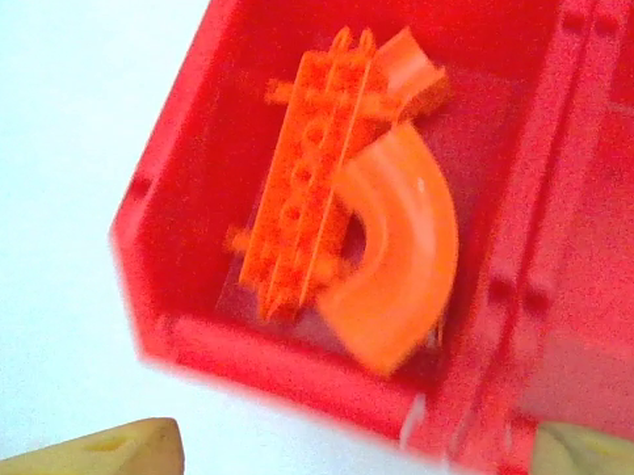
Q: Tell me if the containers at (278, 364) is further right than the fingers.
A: No.
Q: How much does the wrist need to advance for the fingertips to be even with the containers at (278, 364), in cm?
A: 7.4
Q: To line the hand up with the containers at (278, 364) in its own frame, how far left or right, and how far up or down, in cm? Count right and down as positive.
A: [-2.7, 3.9]
